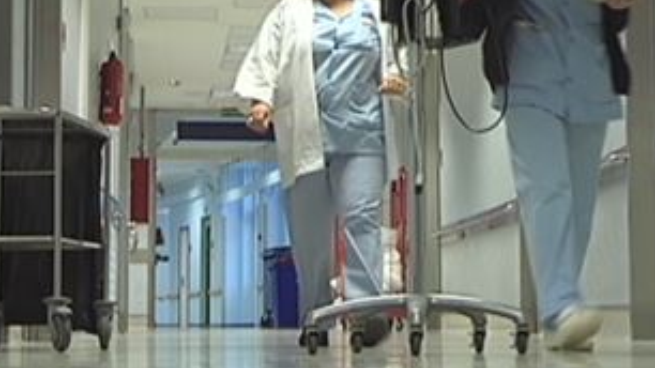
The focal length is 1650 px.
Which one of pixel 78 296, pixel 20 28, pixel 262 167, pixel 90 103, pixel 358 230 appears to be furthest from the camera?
pixel 262 167

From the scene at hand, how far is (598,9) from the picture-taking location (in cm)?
418

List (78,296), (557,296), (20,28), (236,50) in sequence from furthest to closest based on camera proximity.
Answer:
(236,50) > (20,28) > (78,296) > (557,296)

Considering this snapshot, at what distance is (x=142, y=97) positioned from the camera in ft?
65.3

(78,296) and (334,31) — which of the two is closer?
(334,31)

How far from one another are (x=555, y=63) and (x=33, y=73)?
469 cm

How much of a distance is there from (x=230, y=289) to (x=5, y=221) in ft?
69.2

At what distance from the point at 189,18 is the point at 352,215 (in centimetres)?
1076

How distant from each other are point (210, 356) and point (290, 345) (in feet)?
4.60

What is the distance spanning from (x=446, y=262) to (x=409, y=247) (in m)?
10.6

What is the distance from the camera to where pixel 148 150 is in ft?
70.4

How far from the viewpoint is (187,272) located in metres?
29.5

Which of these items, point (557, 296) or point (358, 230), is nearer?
point (557, 296)

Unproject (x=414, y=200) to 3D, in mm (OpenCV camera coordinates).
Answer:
(222, 41, 4215)

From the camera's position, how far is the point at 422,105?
4.25 metres

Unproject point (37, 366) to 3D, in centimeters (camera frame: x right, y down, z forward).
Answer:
(-61, 39, 352)

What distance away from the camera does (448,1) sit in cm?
414

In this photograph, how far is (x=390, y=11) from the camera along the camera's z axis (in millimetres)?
4264

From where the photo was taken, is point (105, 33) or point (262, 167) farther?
point (262, 167)

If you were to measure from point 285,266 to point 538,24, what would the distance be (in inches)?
634

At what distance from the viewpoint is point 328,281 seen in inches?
195

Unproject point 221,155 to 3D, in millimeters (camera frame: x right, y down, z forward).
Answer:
(-1643, -450, 25604)

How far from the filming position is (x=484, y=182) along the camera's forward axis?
1273cm
